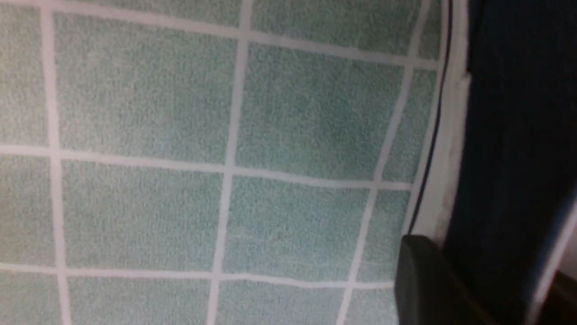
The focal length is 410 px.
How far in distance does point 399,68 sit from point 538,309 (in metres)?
0.070

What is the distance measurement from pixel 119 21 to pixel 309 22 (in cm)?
4.9

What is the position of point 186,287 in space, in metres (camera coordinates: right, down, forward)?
(-0.035, 0.041, 0.138)

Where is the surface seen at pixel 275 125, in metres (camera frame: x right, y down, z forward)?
(-0.005, -0.012, 0.120)

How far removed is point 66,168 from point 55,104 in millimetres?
18

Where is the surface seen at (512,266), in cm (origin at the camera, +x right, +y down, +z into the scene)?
(4.7, 2.1, 8.6)

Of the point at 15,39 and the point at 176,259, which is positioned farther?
the point at 176,259

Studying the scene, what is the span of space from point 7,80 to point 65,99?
0.047 ft

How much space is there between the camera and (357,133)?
124 mm

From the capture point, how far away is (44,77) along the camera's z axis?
0.106 metres

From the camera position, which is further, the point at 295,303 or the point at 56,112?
the point at 295,303

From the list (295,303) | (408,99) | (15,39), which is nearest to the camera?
(15,39)

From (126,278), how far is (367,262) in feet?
0.268

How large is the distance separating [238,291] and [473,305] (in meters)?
0.081

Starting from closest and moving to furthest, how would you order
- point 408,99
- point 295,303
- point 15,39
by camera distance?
1. point 15,39
2. point 408,99
3. point 295,303

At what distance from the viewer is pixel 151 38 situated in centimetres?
10.6

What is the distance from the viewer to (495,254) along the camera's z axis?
0.296 ft

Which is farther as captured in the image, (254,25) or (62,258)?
(62,258)

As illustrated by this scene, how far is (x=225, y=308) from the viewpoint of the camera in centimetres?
14.4

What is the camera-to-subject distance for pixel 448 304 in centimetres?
8.5

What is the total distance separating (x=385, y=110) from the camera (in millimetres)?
123

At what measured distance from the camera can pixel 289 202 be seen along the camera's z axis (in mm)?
131

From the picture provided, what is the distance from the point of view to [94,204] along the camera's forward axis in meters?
0.122
